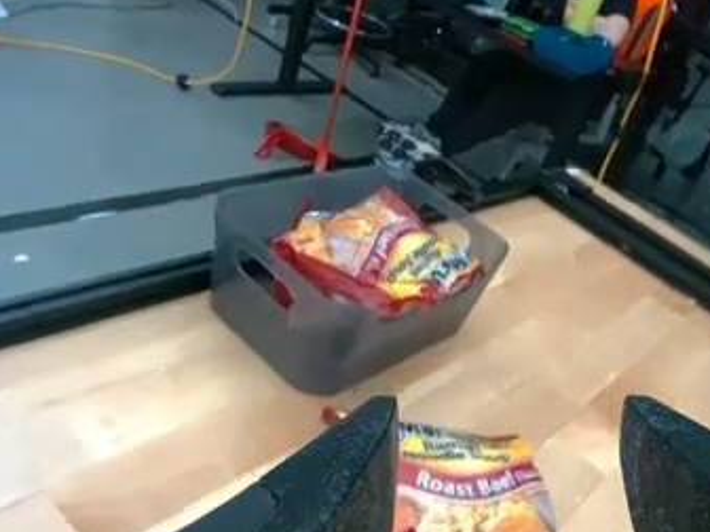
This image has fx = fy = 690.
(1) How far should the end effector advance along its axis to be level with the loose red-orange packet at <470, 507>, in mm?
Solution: Approximately 214mm.
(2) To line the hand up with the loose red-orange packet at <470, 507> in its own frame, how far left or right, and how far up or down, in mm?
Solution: 3mm right, then 176mm down.
